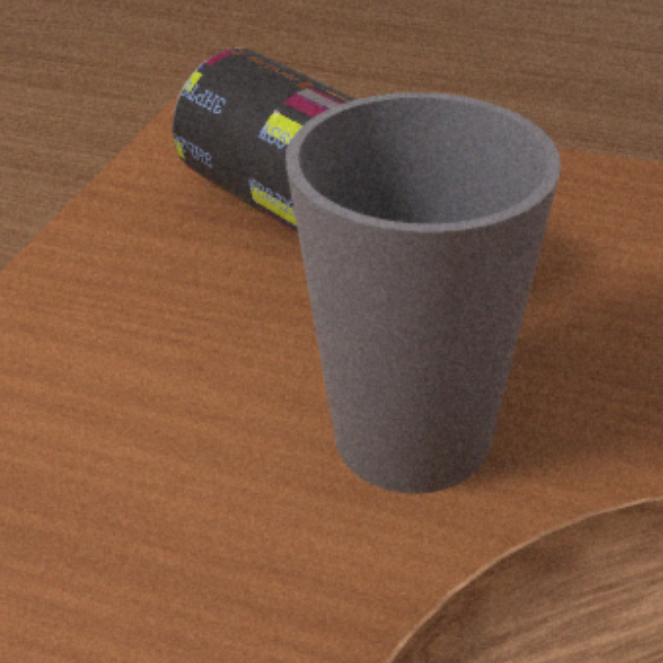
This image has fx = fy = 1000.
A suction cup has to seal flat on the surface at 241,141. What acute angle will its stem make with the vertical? Around 63 deg.
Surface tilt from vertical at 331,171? Around 6 deg.
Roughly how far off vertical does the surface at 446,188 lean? Around 6 deg.
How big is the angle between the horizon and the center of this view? Around 40 deg.
